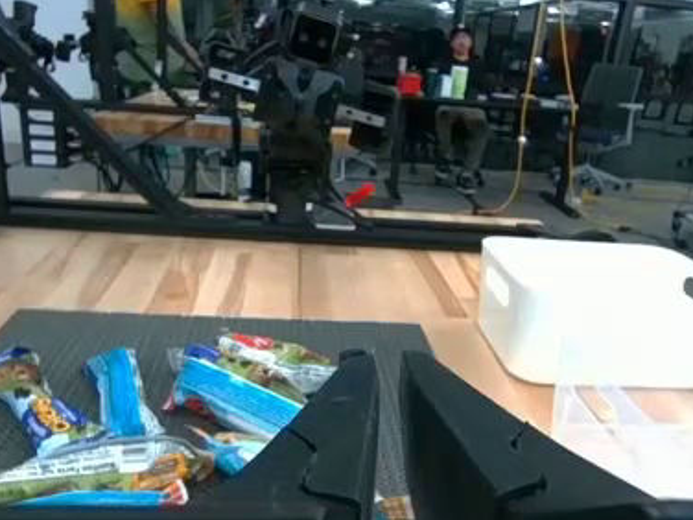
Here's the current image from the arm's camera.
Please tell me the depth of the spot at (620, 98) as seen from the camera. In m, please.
4.43
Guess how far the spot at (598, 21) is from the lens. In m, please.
4.29
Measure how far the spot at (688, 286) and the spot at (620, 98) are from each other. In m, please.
4.41
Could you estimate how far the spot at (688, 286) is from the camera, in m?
0.55
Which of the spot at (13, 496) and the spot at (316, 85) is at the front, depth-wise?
spot at (13, 496)
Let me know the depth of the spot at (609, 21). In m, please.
4.29
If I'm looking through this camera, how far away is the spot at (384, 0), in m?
4.26
